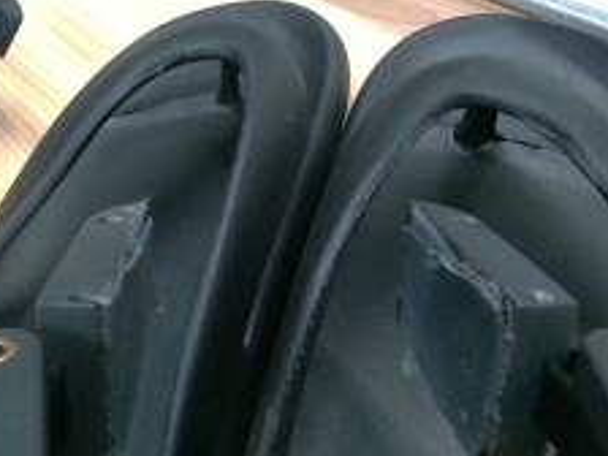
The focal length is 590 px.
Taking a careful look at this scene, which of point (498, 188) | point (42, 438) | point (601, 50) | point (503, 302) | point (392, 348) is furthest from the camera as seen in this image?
point (601, 50)

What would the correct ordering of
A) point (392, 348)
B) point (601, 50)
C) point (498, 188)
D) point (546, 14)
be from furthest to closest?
point (546, 14)
point (601, 50)
point (498, 188)
point (392, 348)

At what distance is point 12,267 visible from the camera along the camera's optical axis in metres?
0.169

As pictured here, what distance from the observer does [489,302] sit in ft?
0.252

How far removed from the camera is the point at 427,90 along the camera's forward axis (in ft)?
0.508

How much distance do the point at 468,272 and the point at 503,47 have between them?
5.75 inches

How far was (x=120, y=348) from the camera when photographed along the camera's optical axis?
0.075 m

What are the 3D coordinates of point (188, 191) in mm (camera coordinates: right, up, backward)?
(-38, 12, -188)

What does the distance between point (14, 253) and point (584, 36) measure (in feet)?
0.651

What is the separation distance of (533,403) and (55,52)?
0.282 metres

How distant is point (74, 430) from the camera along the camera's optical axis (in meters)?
0.070

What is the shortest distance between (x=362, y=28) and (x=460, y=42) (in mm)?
69

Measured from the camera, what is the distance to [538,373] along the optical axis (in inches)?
2.99

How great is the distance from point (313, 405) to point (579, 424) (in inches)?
3.11

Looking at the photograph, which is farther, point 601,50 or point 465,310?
point 601,50

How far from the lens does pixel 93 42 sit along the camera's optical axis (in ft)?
0.937

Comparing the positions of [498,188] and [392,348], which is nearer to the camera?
[392,348]

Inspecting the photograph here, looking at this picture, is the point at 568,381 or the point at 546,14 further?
the point at 546,14

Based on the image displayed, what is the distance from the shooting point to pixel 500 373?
0.248 ft

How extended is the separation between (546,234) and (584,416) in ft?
0.365

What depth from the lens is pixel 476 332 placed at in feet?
0.263

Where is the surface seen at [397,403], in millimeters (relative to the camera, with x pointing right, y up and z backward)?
(20, -39, -136)

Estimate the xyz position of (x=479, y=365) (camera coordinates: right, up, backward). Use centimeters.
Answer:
(2.2, -1.7, -7.9)
